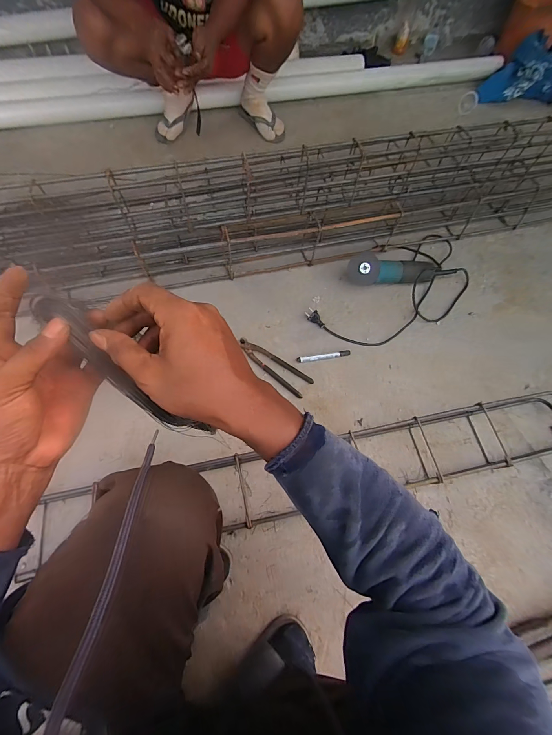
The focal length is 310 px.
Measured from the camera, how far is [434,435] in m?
0.753

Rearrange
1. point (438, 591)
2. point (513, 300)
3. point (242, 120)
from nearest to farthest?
point (438, 591)
point (513, 300)
point (242, 120)

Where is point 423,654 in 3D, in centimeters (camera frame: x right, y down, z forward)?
(10.6, 20.6, 22.1)

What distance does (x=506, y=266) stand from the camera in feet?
3.322

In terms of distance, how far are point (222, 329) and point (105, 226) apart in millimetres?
719

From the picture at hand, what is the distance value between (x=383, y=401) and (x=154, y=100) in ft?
4.614

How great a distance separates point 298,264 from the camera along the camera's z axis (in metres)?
0.958

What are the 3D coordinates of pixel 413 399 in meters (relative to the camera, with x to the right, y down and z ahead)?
(0.351, 0.081, 0.789)

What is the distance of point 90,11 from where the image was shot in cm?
78.8

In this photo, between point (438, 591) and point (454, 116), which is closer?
point (438, 591)

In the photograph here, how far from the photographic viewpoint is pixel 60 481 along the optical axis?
0.675 meters

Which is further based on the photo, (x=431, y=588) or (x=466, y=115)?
(x=466, y=115)

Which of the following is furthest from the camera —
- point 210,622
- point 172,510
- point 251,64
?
point 251,64

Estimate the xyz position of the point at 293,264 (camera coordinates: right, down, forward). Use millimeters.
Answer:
(55, -321, 955)

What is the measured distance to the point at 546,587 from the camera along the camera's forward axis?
61.0 cm

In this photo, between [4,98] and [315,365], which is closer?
[315,365]

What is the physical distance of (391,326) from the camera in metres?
0.866

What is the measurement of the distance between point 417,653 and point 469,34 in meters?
2.618

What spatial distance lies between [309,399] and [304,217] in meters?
0.515

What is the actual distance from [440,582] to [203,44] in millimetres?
1062

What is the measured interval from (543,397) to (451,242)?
580 millimetres

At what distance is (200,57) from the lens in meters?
0.711

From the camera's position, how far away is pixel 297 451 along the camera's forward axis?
0.244 m
